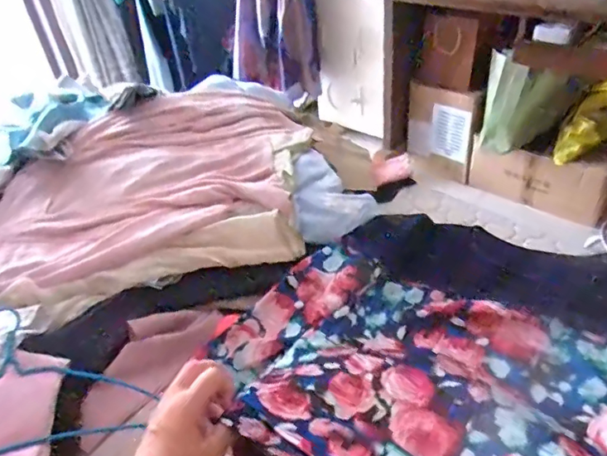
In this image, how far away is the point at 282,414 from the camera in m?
0.484

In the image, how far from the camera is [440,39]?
173.9 centimetres

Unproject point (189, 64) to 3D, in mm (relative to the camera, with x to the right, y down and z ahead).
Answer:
(-572, -817, 2489)

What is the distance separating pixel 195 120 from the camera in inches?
40.46

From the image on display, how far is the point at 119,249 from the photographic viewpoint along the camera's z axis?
0.732 meters

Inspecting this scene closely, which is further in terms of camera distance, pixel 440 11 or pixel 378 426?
pixel 440 11

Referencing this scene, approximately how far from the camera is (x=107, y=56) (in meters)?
2.574

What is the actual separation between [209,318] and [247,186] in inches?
8.98

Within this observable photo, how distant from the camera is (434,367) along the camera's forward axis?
58.1 centimetres

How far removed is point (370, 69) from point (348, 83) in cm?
11.9

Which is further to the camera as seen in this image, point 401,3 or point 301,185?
point 401,3

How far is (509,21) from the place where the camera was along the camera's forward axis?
1.520 m

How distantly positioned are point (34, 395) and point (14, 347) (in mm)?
75

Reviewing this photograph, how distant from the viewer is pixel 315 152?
92.0cm

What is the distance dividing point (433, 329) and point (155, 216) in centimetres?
44.8

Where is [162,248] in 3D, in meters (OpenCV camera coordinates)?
(-0.207, 0.030, 0.732)

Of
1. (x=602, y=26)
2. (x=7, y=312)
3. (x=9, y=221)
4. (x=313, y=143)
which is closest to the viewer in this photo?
(x=7, y=312)

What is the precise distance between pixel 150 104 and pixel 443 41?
1147 mm

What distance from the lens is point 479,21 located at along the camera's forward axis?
1.630 metres

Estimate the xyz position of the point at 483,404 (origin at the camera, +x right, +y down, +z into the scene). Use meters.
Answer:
(0.196, 0.192, 0.553)

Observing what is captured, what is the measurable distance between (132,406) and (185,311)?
0.143m

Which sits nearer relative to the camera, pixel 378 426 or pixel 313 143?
pixel 378 426

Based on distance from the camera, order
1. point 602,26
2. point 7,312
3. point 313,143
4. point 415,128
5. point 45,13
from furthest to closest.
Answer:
point 45,13 → point 415,128 → point 602,26 → point 313,143 → point 7,312
